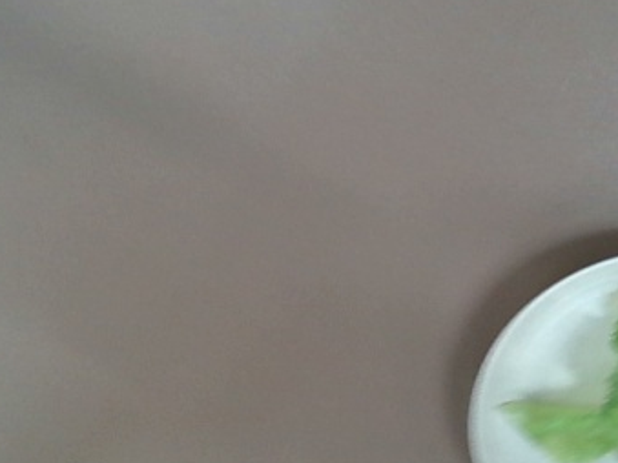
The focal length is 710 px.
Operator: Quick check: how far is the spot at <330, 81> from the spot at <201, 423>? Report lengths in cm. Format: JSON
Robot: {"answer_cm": 25.4}
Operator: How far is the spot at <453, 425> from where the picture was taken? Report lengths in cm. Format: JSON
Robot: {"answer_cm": 47.2}
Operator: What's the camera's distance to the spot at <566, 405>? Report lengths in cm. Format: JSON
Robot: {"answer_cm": 44.0}
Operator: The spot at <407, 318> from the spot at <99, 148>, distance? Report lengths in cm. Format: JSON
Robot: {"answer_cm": 22.6}
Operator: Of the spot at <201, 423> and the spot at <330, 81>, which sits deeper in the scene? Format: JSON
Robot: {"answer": "spot at <201, 423>"}
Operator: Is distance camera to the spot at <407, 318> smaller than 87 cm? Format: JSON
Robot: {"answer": true}
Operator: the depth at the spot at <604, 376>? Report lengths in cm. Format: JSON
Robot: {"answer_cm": 43.1}
